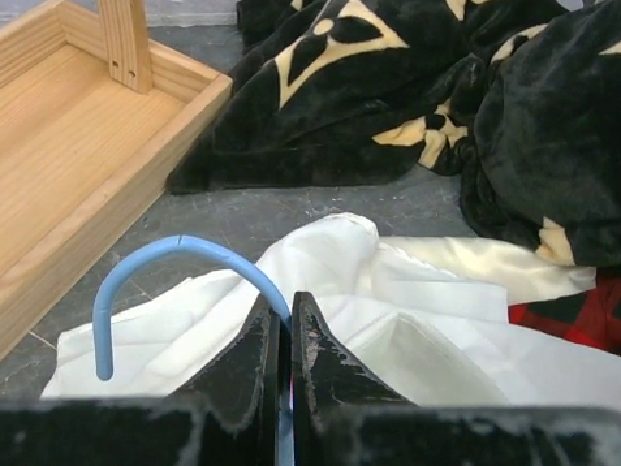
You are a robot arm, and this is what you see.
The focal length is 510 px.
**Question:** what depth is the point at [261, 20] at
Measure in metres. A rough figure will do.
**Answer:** 0.60 m

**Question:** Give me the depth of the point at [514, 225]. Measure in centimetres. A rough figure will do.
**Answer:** 47 cm

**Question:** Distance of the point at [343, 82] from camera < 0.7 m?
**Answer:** yes

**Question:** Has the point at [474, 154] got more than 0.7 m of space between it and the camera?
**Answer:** no

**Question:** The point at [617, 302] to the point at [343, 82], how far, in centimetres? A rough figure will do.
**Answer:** 30 cm

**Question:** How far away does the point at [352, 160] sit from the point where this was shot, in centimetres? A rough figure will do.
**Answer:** 49 cm

